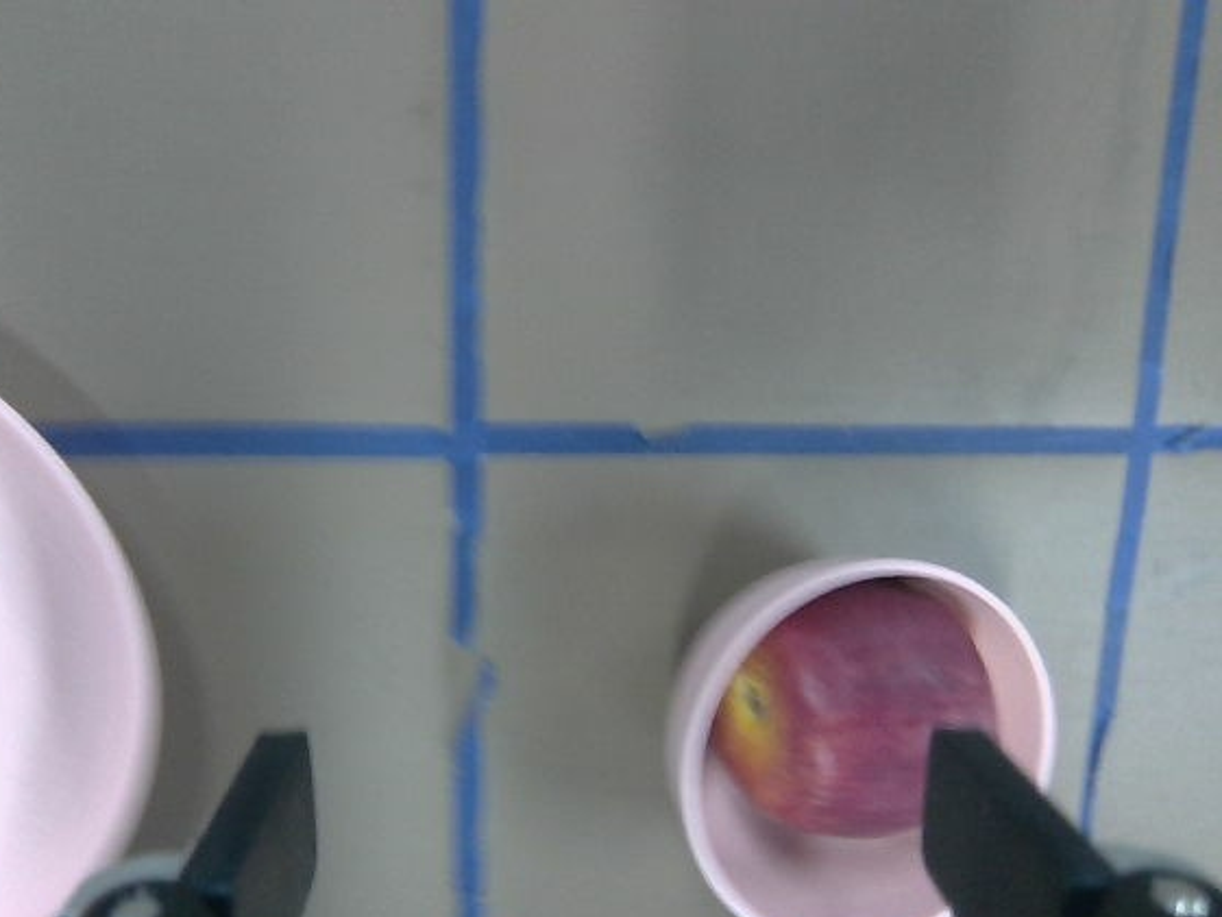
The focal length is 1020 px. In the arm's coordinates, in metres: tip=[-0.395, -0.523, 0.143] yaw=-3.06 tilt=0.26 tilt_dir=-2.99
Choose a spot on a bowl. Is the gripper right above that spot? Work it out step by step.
Bowl: at (813, 891)
Spot straight below the gripper: (463, 559)
Error right in the image ≈ 0.097 m
Error up in the image ≈ -0.101 m
Image right, in the arm's axes = (cos(yaw), sin(yaw)) = (cos(-3.06), sin(-3.06)) = (-0.997, -0.082)
Image up, in the arm's axes = (-sin(yaw), cos(yaw)) = (0.082, -0.997)
Move = error right * image right + error up * image up = 0.097 * (-0.997, -0.082) + (-0.101) * (0.082, -0.997) = (-0.105, 0.093) m
Target = tip + move = (-0.395, -0.523) + (-0.105, 0.093) = (-0.500, -0.430) m
Distance to move = sqrt((-0.105)^2 + 0.093^2) = 0.140 m
Lined up (within 0.02 m)? 0.140 >= 0.02, so no
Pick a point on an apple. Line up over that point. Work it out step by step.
Apple: at (833, 708)
Spot straight below the gripper: (463, 559)
Error right in the image ≈ 0.091 m
Error up in the image ≈ -0.036 m
Image right, in the arm's axes = (cos(yaw), sin(yaw)) = (cos(-3.06), sin(-3.06)) = (-0.997, -0.082)
Image up, in the arm's axes = (-sin(yaw), cos(yaw)) = (0.082, -0.997)
Move = error right * image right + error up * image up = 0.091 * (-0.997, -0.082) + (-0.036) * (0.082, -0.997) = (-0.094, 0.028) m
Target = tip + move = (-0.395, -0.523) + (-0.094, 0.028) = (-0.489, -0.495) m
Distance to move = sqrt((-0.094)^2 + 0.028^2) = 0.098 m
Lined up already (within 0.02 m)? 0.098 >= 0.02, so no
